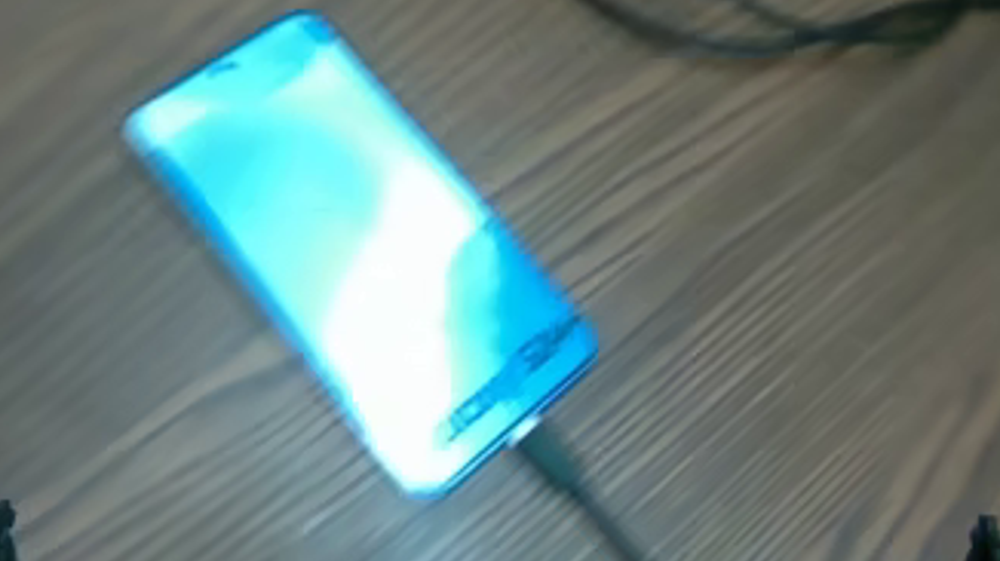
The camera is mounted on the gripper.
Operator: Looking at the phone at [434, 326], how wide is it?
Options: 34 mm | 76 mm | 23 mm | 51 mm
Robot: 76 mm
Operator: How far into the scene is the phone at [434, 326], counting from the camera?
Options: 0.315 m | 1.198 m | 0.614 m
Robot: 0.315 m
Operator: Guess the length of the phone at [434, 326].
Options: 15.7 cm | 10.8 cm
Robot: 15.7 cm
